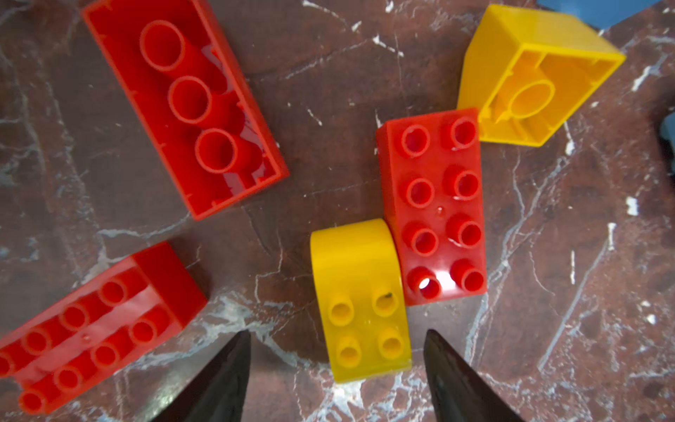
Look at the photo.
Query: Horizontally, is the red brick near (434, 204) on the left of the gripper? True or false?
Result: false
Query: Which direction on screen, down or up, brings the red brick near (434, 204) to the rounded yellow brick near (359, 295)?
Result: down
